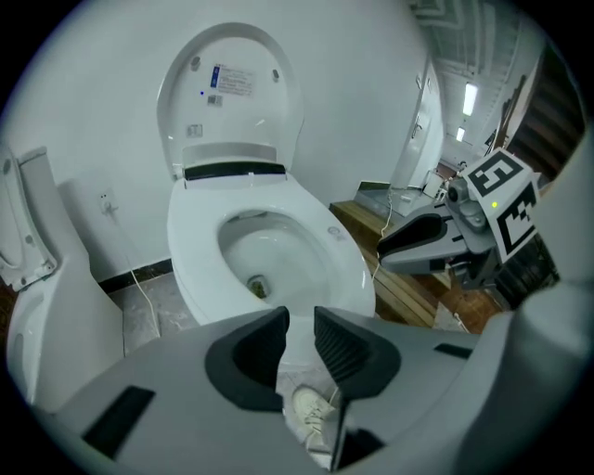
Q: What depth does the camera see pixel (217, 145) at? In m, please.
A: 0.34 m
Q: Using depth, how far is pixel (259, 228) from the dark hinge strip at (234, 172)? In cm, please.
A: 20 cm
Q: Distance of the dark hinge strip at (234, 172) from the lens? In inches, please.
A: 13 in
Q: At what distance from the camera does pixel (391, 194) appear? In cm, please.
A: 142 cm
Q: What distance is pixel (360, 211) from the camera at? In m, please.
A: 1.06 m
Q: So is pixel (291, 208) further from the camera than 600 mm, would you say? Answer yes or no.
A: no
